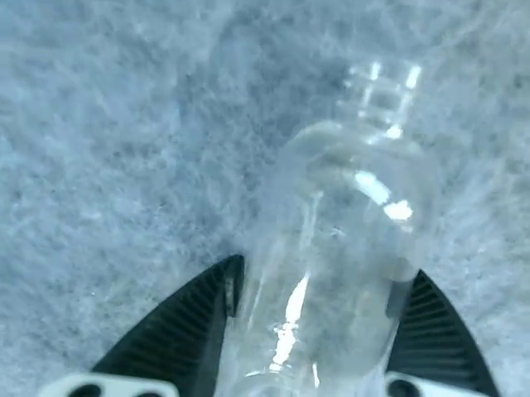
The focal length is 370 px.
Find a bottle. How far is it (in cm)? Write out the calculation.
Pixel: (339, 247)
Endpoints: (259, 215), (425, 254)
Size in pixels = √((425 - 259)² + (254 - 215)²) = 171 px
True size ≈ 5.2 cm
Distance = focal length × true size / size in pixels = 370 × 5.2 / 171 = 11.3 cm
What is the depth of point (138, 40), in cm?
9.8
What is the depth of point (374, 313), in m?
0.112
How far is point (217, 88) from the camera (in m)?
0.102
